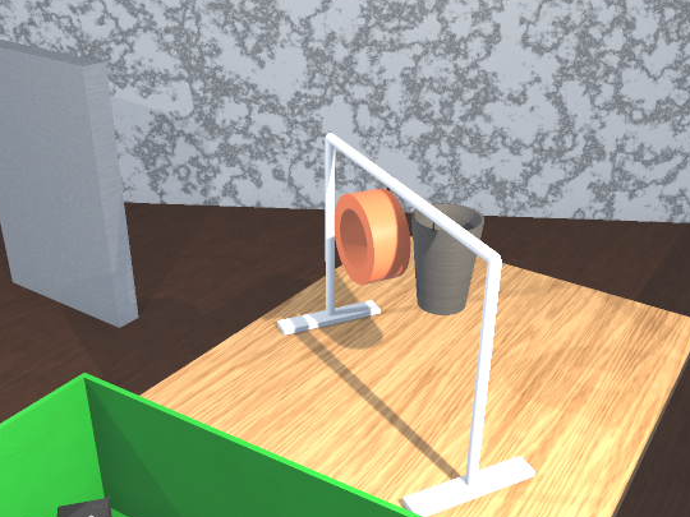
Query: Find the depth of the cup seen at (444,259).
(1) 174.6 centimetres (2) 355.8 centimetres (3) 85.7 centimetres (4) 42.1 centimetres
Result: (3)
Query: What distance separates the surface at (205,412) from the camera?
(1) 100.0 centimetres (2) 144.0 centimetres
Result: (1)
Query: Please tell me the depth of the surface at (396,244) as seen from the camera.
(1) 192.8 centimetres (2) 89.4 centimetres
Result: (2)
Query: Give me the depth of the surface at (429,208).
(1) 45.3 centimetres (2) 83.4 centimetres (3) 153.5 centimetres (4) 282.4 centimetres
Result: (2)
Query: Tell me how far it is between the cup seen at (444,259) and the surface at (211,489).
(1) 34.1 centimetres (2) 21.3 centimetres
Result: (1)
Query: Tell me how far it is between the surface at (571,388) and the surface at (105,364).
(1) 161.4 centimetres (2) 313.3 centimetres
Result: (1)
Query: how far behind the surface at (571,388), depth-wise, is the surface at (105,364)?
(1) 62.3 centimetres (2) 88.5 centimetres (3) 125.9 centimetres (4) 43.8 centimetres
Result: (3)
Query: Can you tell how far the surface at (302,383) is from the camera?
(1) 28.8 centimetres (2) 44.4 centimetres (3) 105.5 centimetres (4) 68.4 centimetres
Result: (3)
